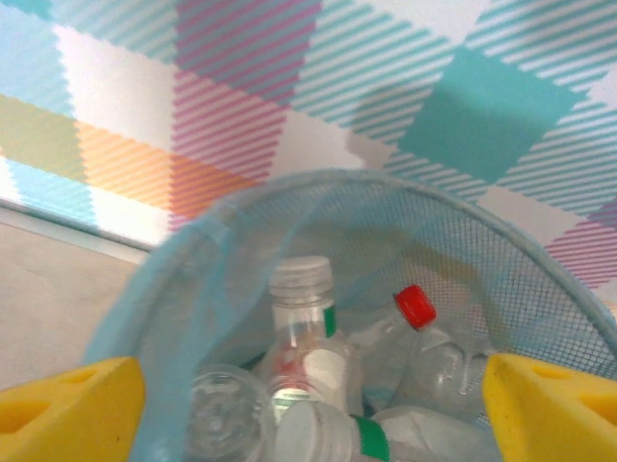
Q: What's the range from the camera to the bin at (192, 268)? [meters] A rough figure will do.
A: Approximately 0.16 meters.
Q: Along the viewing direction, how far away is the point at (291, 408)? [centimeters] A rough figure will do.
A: Approximately 21 centimeters.
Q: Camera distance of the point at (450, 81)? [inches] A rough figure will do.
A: Approximately 10 inches.
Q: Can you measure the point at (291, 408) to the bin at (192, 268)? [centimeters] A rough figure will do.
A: Approximately 10 centimeters.
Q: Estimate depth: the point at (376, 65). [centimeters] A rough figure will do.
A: Approximately 25 centimeters.
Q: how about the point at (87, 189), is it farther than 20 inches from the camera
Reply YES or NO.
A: NO.
